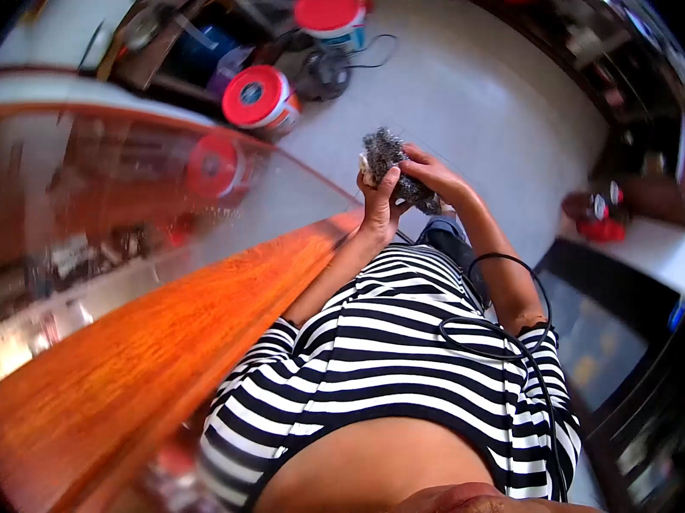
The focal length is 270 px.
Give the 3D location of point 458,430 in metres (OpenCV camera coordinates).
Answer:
(0.082, 0.120, 0.141)

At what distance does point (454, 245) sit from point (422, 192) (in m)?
0.197

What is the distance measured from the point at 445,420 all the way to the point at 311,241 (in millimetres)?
315

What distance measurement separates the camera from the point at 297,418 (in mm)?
174

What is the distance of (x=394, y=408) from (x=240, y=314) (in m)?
0.130

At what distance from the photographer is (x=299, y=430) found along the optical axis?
165 millimetres

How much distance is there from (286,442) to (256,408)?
0.042m

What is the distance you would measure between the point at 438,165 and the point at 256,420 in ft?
1.307

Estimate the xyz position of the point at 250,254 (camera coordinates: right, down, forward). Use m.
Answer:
(-0.093, -0.002, 0.258)

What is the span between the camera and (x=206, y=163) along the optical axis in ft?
3.709

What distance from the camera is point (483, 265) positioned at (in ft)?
1.255

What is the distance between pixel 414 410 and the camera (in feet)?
0.514

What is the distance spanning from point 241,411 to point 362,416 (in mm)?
102

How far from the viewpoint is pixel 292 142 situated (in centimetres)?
150.2

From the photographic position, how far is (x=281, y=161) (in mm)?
1341

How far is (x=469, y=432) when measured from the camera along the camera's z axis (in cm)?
13.9

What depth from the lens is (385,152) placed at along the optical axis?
1.227 feet

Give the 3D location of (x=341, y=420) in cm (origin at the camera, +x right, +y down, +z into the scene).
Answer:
(-0.1, 12.0, 16.6)
